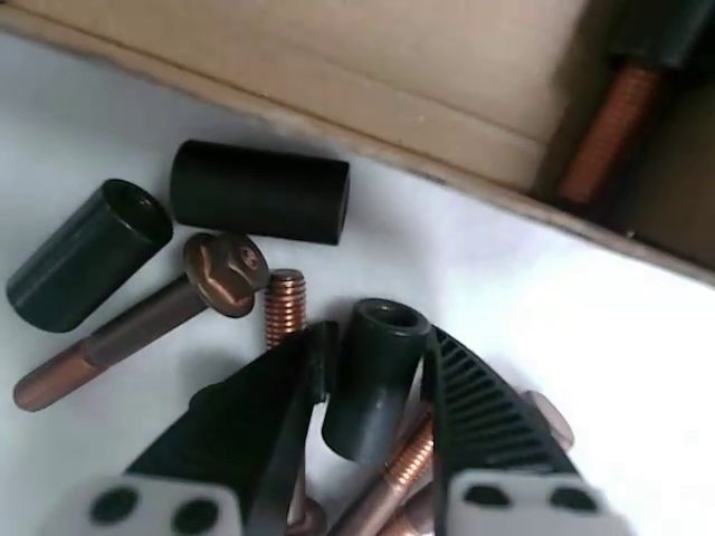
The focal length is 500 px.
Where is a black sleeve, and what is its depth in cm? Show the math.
Location: (371, 391)
Opposite edges: (345, 458), (399, 303)
Apparent size = √((399 − 345)² + (458 − 303)²) = 164 px
True size ≈ 3.9 cm
Depth = focal length × true size / apparent size = 500 × 3.9 / 164 = 11.9 cm
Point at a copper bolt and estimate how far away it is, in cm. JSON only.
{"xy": [169, 314], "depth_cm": 11.6}
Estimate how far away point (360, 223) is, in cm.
11.5
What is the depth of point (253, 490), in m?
0.082
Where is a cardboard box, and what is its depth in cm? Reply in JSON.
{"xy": [336, 57], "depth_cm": 10.5}
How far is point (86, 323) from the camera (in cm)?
12.7
